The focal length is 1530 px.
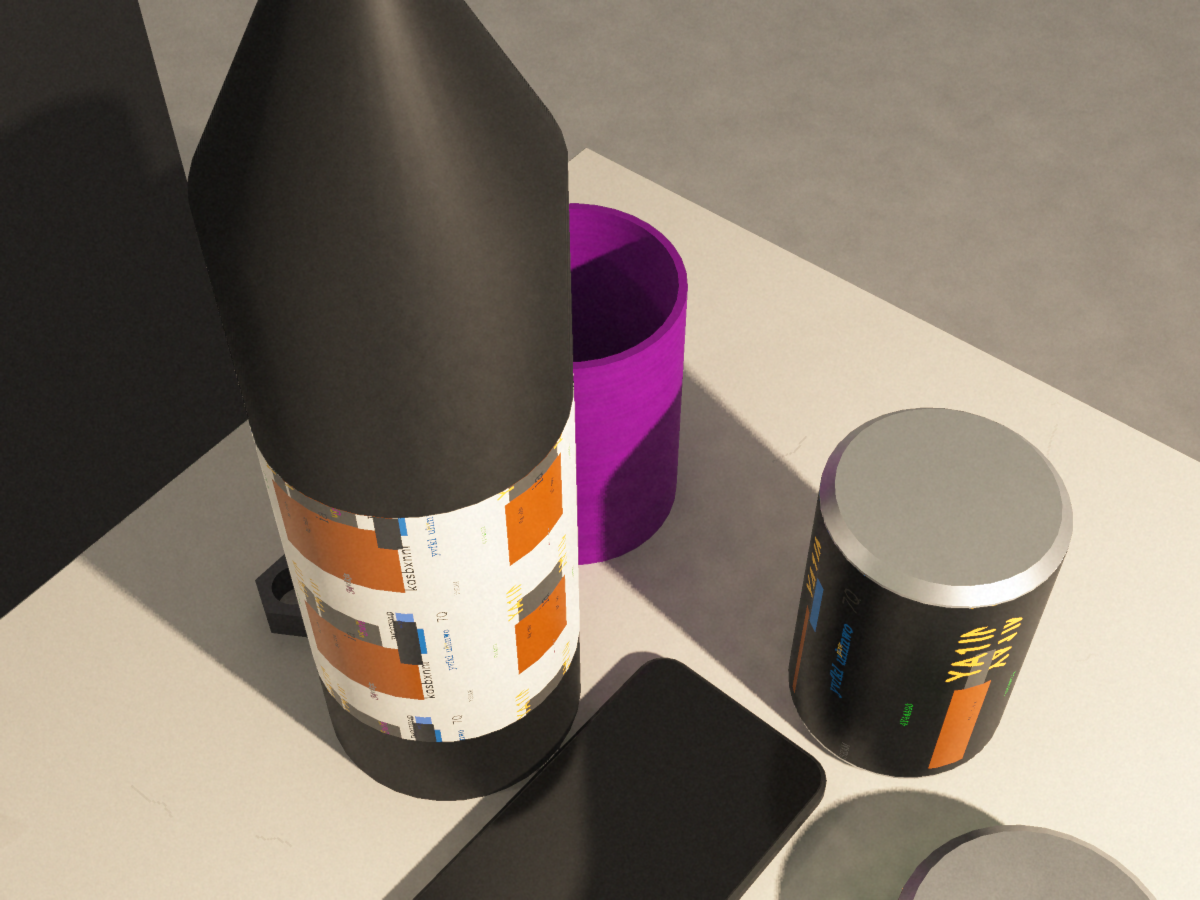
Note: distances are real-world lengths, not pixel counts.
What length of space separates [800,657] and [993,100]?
166.5 centimetres

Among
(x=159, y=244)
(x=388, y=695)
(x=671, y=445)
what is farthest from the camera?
(x=159, y=244)

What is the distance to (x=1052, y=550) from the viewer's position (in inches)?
17.19

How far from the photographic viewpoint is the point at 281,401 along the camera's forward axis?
364 mm

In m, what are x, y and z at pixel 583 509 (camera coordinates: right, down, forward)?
(-0.006, 0.021, 0.542)

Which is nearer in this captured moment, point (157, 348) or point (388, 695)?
point (388, 695)

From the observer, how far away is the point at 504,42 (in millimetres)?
2101

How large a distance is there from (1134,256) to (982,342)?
0.247 m

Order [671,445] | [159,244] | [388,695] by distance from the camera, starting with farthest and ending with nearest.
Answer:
[159,244] > [671,445] > [388,695]

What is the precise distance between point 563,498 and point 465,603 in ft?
0.130

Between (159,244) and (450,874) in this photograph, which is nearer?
(450,874)

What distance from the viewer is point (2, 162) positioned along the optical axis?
907 mm

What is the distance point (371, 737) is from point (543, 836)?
0.063m

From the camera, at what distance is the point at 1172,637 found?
547 mm

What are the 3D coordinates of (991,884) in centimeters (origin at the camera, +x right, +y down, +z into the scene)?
(11.5, 12.8, 45.1)

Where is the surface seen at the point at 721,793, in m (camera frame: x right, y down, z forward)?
(0.040, 0.112, 0.499)

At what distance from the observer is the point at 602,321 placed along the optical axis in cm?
57.4

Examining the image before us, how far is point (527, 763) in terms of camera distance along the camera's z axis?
0.505 m

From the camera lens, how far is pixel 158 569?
567 millimetres

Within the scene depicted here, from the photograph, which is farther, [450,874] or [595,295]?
[595,295]

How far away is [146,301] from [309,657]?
0.590m

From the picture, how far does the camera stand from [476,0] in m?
2.164

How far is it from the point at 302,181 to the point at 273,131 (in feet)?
0.039
